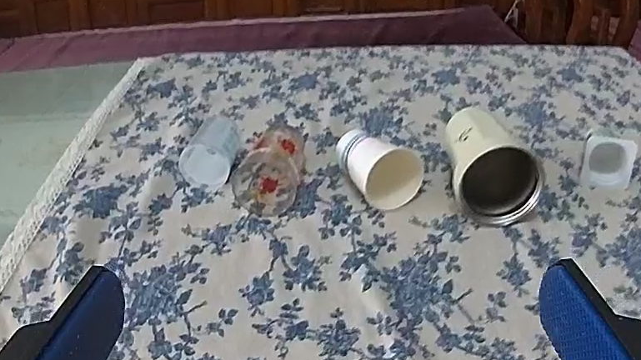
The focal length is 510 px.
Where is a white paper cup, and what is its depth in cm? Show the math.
Location: (385, 172)
Edges: (338, 156), (419, 189)
Apparent size = sqrt((419 - 338)^2 + (189 - 156)^2) = 87 px
True size: about 9.4 cm
Depth = focal length * true size / apparent size = 510 * 9.4 / 87 = 55.1 cm
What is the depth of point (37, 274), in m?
0.437
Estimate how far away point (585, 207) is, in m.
0.514
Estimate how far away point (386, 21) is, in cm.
143.1
